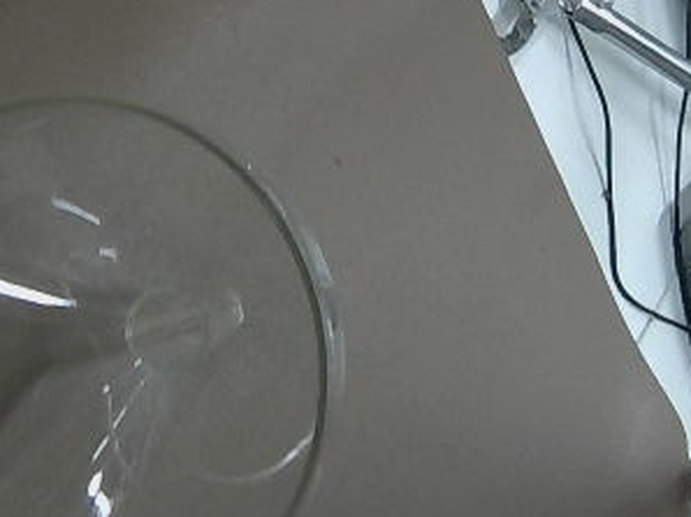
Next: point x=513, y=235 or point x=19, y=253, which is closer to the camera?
point x=19, y=253
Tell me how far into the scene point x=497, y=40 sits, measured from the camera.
0.447 m
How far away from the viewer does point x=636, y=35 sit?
0.685 m
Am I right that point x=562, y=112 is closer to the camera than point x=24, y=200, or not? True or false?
false
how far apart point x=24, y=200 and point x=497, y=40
0.231 m
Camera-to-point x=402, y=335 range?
0.391 m
